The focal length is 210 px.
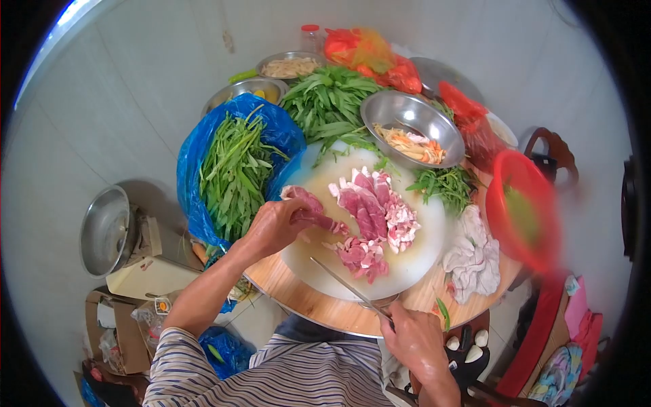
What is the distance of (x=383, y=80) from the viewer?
0.70m

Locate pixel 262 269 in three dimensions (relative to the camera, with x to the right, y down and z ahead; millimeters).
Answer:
(-126, 137, 441)

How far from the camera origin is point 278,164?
50.9cm

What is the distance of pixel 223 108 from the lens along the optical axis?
45.0 cm

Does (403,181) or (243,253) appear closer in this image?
(243,253)

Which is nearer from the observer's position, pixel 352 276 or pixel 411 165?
pixel 352 276

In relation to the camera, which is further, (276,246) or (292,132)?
(292,132)

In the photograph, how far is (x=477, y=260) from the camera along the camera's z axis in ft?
1.21

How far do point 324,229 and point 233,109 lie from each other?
0.37 meters

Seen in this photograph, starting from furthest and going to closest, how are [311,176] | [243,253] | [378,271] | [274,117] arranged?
[311,176] → [274,117] → [378,271] → [243,253]

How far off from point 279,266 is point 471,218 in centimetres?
49.3

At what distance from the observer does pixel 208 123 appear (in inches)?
16.82

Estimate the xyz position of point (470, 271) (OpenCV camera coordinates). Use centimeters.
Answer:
(34.6, 14.6, 36.7)

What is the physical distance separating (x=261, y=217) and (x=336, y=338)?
378 millimetres

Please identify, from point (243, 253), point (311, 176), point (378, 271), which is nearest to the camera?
point (243, 253)

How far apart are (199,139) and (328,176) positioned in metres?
0.33

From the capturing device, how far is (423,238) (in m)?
0.43

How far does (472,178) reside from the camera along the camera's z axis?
53.0cm

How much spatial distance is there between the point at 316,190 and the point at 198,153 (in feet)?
0.98

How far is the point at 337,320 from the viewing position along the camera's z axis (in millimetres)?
391

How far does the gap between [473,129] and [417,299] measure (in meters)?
0.57

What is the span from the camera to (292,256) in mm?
421

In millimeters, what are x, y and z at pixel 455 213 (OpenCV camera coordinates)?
(359, 16, 463)
